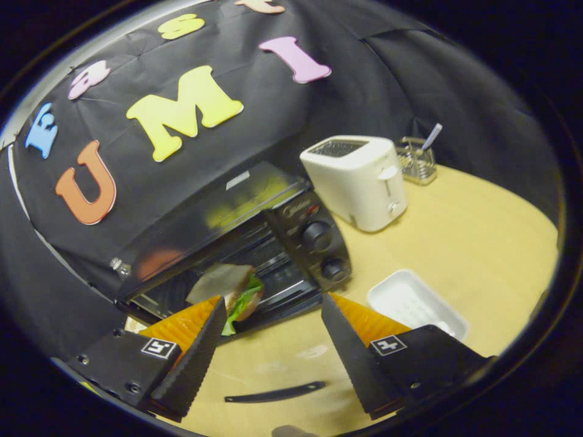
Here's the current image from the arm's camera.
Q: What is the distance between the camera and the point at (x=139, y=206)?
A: ~51.0 cm
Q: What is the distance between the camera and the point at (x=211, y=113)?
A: ~48.6 cm
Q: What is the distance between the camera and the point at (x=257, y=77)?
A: ~47.2 cm
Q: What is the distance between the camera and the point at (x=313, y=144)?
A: ~59.8 cm
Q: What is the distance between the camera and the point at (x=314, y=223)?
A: ~22.3 cm
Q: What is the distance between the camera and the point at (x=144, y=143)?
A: ~44.9 cm
